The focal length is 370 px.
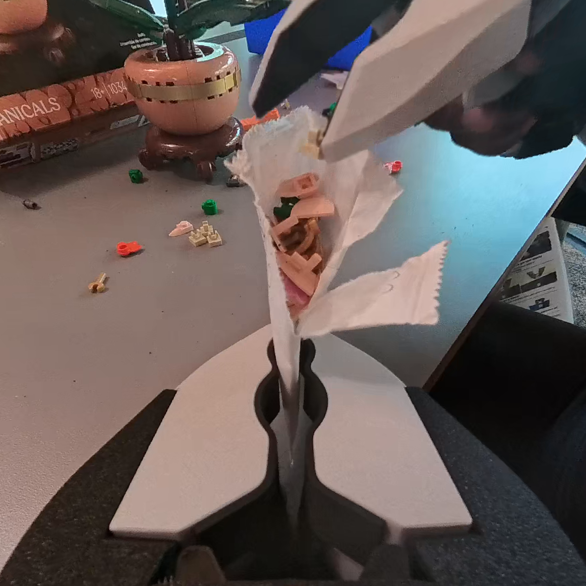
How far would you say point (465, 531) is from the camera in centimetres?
5.7

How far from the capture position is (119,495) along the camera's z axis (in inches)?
2.52

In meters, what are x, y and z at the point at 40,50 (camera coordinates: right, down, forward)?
(-0.185, -0.172, 0.306)

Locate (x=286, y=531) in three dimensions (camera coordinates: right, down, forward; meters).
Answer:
(-0.002, 0.082, 0.115)

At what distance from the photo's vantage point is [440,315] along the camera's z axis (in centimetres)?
19.3

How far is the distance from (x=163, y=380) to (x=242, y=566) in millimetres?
85

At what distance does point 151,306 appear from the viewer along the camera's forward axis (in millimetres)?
202

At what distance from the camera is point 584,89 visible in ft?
0.465

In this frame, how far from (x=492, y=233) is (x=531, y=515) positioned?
22.0cm

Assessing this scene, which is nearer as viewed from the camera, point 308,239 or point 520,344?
point 308,239

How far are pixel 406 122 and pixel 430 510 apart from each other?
98 mm

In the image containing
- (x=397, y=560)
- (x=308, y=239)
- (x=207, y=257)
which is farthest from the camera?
(x=207, y=257)

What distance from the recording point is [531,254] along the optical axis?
2.474 ft

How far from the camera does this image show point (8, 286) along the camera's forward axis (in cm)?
21.8

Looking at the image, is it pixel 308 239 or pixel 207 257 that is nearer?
pixel 308 239

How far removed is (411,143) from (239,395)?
33.3 centimetres

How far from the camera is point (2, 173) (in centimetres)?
33.2

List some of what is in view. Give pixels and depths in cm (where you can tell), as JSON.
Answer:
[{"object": "torn white paper bag", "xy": [283, 275]}, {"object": "brick-built flower pot", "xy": [184, 92], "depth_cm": 27.4}, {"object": "grey table", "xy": [15, 342], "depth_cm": 18.4}]
